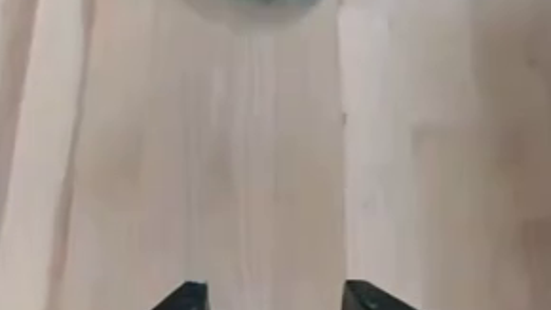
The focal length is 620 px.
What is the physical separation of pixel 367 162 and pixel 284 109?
0.070 m

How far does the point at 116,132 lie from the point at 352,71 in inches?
6.92

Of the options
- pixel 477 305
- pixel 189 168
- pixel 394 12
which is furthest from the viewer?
pixel 394 12

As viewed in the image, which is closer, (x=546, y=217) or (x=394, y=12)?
(x=546, y=217)

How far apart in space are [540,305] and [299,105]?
0.202 meters

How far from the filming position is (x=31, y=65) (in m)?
0.460

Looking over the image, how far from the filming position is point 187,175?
424 millimetres

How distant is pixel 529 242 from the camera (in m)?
0.406

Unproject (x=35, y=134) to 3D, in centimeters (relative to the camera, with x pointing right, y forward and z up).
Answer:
(-17.7, 43.7, 1.5)

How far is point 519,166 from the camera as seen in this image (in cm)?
42.7

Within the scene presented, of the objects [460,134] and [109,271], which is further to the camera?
[460,134]

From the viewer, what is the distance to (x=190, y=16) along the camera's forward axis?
478 mm

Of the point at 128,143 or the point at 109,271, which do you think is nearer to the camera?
the point at 109,271

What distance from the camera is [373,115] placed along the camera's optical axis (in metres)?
0.443

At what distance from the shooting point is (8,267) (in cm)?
39.6

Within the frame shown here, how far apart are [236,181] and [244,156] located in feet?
0.062

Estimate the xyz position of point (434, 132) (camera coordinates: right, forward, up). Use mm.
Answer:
(107, 438, 15)

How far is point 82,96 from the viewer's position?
44.9cm

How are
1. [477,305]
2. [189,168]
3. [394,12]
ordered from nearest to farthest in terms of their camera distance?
[477,305]
[189,168]
[394,12]

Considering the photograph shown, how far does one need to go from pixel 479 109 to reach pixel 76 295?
0.303m

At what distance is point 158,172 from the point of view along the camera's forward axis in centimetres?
42.5

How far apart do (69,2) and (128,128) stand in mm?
125

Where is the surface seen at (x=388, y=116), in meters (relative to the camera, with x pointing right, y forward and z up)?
(0.077, 0.442, 0.026)
